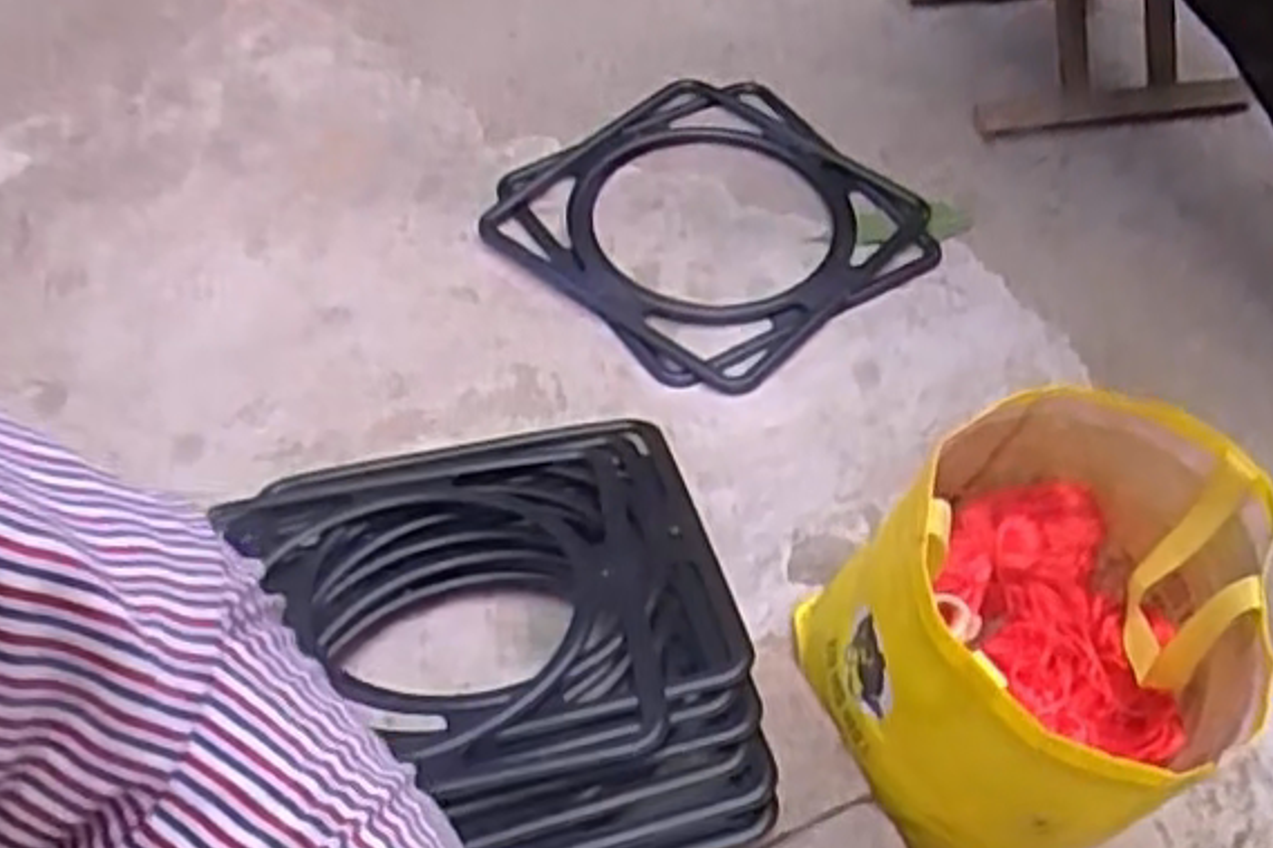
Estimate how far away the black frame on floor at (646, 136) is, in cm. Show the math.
Endpoints: (479, 223), (938, 260)
Physical span ≈ 46.2 cm
Span in pixels = √((938 − 479)² + (260 − 223)²) = 460 px
Focal length ≈ 1280 px
Distance from the camera = focal length × physical span / span in pixels = 1280 × 46.2 / 460 = 128.6 cm
